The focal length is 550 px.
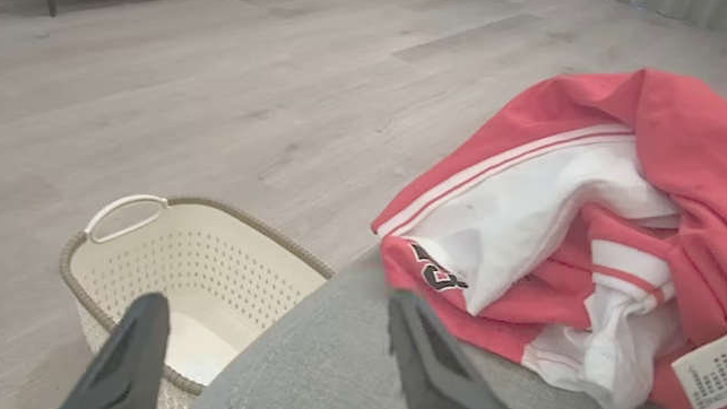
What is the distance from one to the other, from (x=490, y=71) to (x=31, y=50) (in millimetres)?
1371

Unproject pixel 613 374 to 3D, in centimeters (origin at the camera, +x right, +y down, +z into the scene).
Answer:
(9.4, 6.5, 21.9)

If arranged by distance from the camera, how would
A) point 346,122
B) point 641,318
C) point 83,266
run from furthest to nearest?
point 346,122, point 83,266, point 641,318

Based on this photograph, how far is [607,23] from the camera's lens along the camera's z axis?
9.604 feet

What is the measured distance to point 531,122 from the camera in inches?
12.90

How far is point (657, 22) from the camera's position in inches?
125.71

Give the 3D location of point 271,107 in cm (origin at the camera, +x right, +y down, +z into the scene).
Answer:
(-22.2, -23.3, 134.7)

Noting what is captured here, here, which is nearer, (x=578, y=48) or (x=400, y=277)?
(x=400, y=277)

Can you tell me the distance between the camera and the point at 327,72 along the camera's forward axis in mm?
1615

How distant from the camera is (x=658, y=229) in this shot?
10.35 inches

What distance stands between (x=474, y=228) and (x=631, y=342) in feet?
0.286

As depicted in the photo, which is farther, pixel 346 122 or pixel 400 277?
pixel 346 122

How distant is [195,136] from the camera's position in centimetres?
115.4

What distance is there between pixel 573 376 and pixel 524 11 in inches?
109.70

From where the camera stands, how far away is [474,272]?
277 mm

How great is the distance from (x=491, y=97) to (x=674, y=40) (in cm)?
169.5

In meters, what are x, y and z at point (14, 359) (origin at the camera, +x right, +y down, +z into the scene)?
(-0.418, 0.185, 0.593)

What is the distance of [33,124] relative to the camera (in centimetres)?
105.9

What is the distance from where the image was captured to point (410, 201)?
34.2 centimetres

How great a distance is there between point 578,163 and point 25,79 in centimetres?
133.3

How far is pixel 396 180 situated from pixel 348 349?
918 mm

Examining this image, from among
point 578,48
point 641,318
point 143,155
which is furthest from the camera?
point 578,48

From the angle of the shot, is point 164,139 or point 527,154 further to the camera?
point 164,139
